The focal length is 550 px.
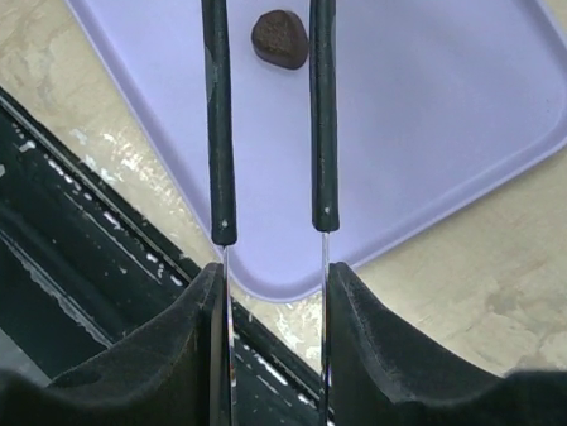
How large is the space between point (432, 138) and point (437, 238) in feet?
0.18

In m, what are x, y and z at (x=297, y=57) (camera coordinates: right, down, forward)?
(0.008, -0.087, 0.308)

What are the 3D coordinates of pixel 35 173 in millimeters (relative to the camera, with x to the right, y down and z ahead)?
(-160, -25, 353)

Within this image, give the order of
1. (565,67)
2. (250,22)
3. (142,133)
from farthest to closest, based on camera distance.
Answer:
(142,133) > (250,22) > (565,67)

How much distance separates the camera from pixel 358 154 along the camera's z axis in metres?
0.31

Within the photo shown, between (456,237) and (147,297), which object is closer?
(456,237)

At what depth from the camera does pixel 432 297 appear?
31.5cm

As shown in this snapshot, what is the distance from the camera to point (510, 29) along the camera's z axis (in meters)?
0.29

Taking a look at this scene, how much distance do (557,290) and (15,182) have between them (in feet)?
1.10

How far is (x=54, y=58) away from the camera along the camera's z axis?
1.142 feet

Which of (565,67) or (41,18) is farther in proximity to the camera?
(41,18)

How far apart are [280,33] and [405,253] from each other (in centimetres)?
14.2

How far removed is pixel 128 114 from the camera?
0.34 meters

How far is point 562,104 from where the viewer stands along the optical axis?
290 millimetres

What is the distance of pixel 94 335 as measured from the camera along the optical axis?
1.140 feet

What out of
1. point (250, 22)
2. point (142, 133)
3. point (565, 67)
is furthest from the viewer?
point (142, 133)

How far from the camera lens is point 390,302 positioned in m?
0.32

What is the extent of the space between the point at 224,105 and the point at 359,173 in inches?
7.45

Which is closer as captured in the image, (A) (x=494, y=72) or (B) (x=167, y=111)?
(A) (x=494, y=72)

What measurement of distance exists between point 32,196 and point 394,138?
0.23 metres

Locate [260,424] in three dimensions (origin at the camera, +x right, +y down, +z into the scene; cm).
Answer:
(-1.4, 13.0, 33.7)

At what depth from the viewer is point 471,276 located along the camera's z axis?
1.016 ft

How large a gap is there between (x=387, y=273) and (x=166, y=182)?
145mm
